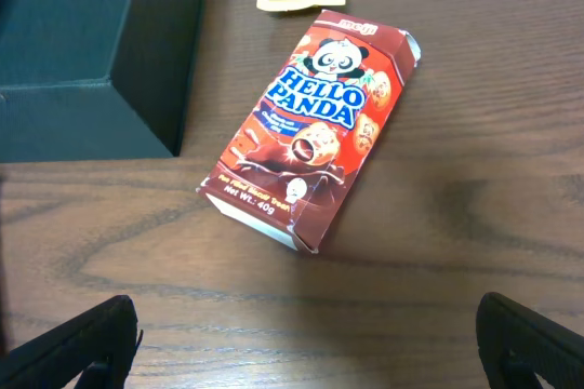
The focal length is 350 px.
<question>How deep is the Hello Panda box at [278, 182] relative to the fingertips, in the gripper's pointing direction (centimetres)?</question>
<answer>9.2 cm</answer>
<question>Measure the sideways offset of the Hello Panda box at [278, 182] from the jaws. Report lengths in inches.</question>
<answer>left 0.5 in</answer>
